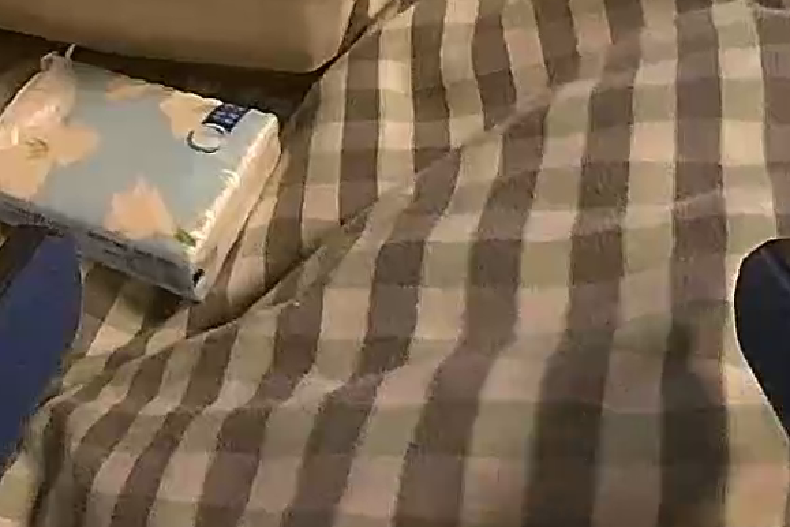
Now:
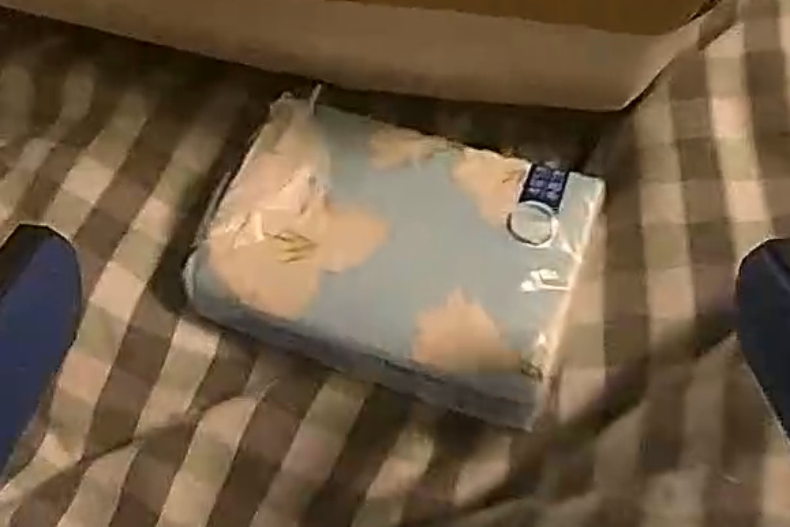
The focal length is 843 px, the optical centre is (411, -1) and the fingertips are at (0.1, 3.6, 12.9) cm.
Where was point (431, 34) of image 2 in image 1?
out of view
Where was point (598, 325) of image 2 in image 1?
[265, 226]
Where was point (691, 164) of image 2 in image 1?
[355, 108]
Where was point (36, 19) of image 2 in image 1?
out of view
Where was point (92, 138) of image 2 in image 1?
out of view
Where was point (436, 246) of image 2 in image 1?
[132, 150]
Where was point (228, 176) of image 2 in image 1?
[5, 108]
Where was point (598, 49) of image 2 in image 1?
[258, 6]
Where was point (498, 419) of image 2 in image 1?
[177, 290]
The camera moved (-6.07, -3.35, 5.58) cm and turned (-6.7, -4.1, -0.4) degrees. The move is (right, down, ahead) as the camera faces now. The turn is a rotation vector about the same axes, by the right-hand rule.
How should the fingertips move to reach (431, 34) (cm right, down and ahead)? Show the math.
In image 1: out of view, so can't triangulate
Depth by eye ≈ 16.3 cm
Right of the camera = (x - centre x) * depth / focal length = (431 - 411) * 16.3 / 843 = 0.4 cm
Down from the camera = (y - centre y) * depth / focal length = (34 - (-1)) * 16.3 / 843 = 0.7 cm
From the fingertips = (right, down, depth) - fingertips = (0.4, 0.7, 16.3) - (0.1, 3.6, 12.9) = (0.3, -2.9, 3.4) cm
Would the fingertips close on that exact spot? no
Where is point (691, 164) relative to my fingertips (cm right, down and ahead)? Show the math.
In image 1: (355, 108)
Lens distortion: noticeable, but triangulation still works here
Without the rotation = (355, 108) rotated by (6.7, 4.1, 0.4) degrees = (415, 8)
Parallax in x = 415 - 691 = -276 px
Pixels from centre = 415 - 411 = 4 px
Depth = (focal length * move right - pixels from centre * move ahead) / parallax = (843 * (-6.07) - 4 * 5.58) / (-276) = (-5117.01 - 22.32) / (-276) = -5139.33 / (-276) = 18.6 cm
Right of the camera ≈ 6.5 cm
Down from the camera ≈ 3.8 cm
From the fingertips = (right, down, depth) - fingertips = (6.5, 3.8, 18.6) - (0.1, 3.6, 12.9) = (6.4, 0.2, 5.7) cm
Would the fingertips close on that exact spot? no
